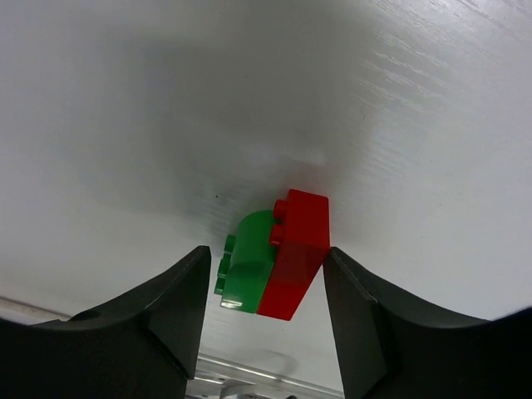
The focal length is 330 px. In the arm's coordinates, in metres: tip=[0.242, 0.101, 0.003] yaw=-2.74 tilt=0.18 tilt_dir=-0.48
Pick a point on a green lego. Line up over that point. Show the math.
Green lego: at (246, 263)
Spot straight below the gripper: (265, 250)
Gap right in the picture ≈ -0.007 m
Gap up in the picture ≈ 0.001 m
Picture right, in the arm's axes = (cos(yaw), sin(yaw)) = (cos(-2.74), sin(-2.74)) = (-0.920, -0.391)
Picture up, in the arm's axes = (-sin(yaw), cos(yaw)) = (0.391, -0.920)
Move = gap right × picture right + gap up × picture up = -0.007 × (-0.920, -0.391) + 0.001 × (0.391, -0.920) = (0.007, 0.002) m
Goal = tip + move = (0.242, 0.101) + (0.007, 0.002) = (0.249, 0.103) m
Length of the move = √(0.007² + 0.002²) = 0.007 m
Lined up before the move (within 0.02 m)? 0.007 < 0.02, so yes
